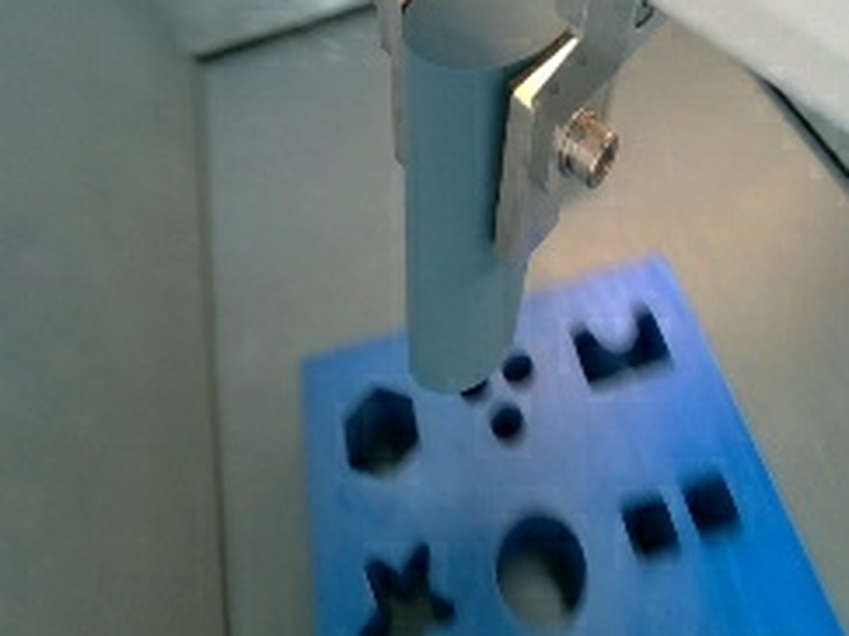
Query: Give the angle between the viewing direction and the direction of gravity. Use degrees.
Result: 35
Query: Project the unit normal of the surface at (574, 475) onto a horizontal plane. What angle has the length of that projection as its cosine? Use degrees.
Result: 90
